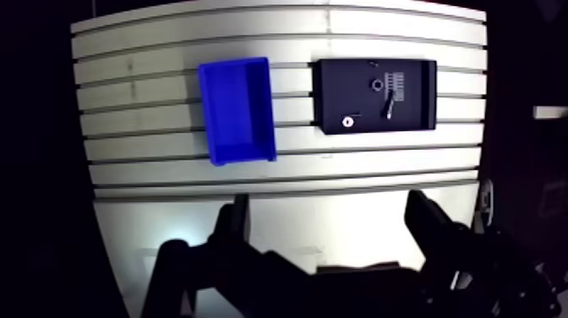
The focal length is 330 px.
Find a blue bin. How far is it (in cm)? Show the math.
Location: (236, 110)
Edge pixels: (204, 114), (272, 108)
Size in pixels = √((272 - 204)² + (114 - 108)²) = 68 px
Real size ≈ 10.2 cm
Depth = focal length × real size / size in pixels = 330 × 10.2 / 68 = 49.5 cm
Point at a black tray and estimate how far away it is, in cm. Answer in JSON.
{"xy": [337, 79], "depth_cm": 52.3}
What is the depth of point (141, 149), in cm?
55.9
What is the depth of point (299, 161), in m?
0.573
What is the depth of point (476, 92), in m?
0.537
